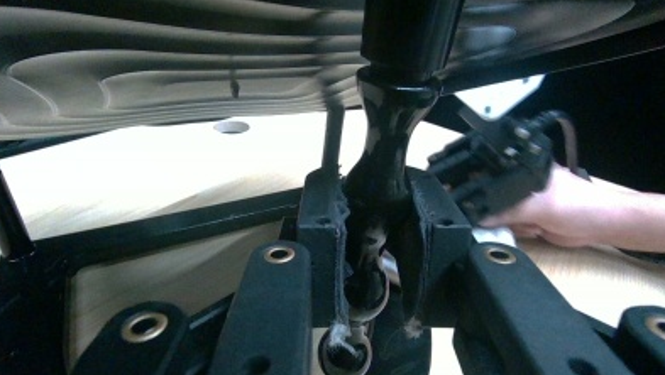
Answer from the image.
Is the spot at (43, 294) farther from the camera than the spot at (264, 125), or is it the other way around? Answer in a sentence. For the spot at (43, 294) versus the spot at (264, 125), the deeper object is the spot at (264, 125).
What is the range offset of the spot at (286, 215) behind the spot at (532, 181)? Answer in a sentence. Along the optical axis, the spot at (286, 215) is offset behind the spot at (532, 181) by 7.9 centimeters.
What's the camera's distance to the spot at (486, 254)? Answer in a sentence. The spot at (486, 254) has a depth from the camera of 7.5 centimeters.
